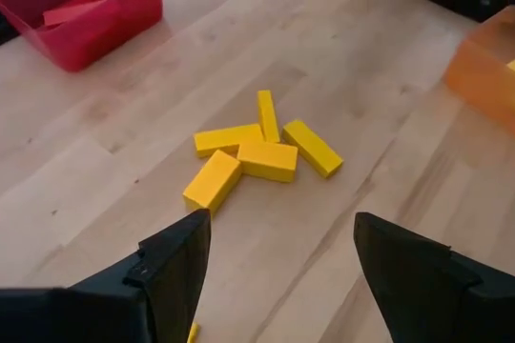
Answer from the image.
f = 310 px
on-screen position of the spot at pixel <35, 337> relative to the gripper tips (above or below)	Below
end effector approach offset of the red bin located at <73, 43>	30.6 cm
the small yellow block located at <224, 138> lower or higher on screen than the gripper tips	Higher
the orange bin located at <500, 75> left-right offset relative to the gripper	Right: 27.8 cm
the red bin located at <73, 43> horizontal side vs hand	Left
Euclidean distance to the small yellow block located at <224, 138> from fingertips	24.2 cm
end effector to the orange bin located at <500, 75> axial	28.1 cm
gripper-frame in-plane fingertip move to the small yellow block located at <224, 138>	Left: 4.3 cm, down: 2.3 cm
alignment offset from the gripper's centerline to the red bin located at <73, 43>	Left: 22.9 cm, up: 7.9 cm
